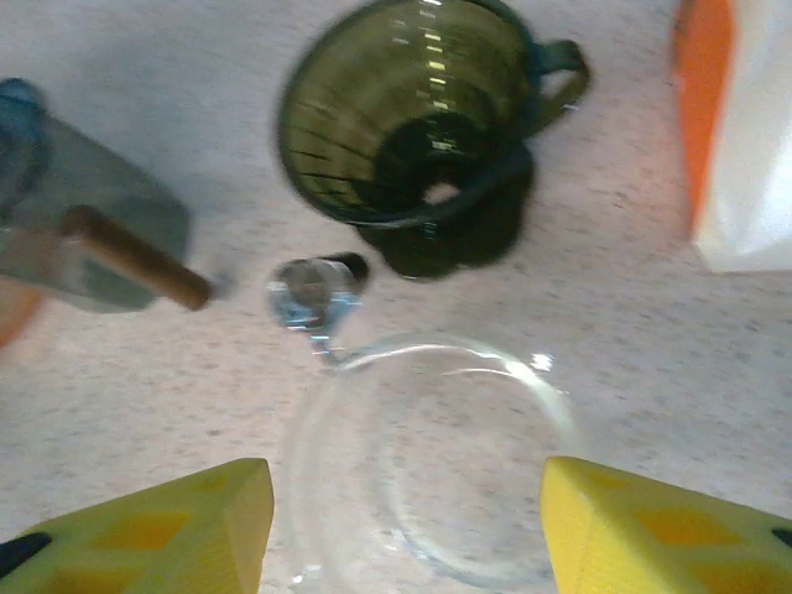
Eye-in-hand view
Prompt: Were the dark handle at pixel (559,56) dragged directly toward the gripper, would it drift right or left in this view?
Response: left

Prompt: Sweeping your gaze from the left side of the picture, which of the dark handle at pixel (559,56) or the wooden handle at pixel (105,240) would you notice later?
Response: the dark handle

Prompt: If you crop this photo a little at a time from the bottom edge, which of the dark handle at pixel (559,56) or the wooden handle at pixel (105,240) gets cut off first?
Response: the wooden handle

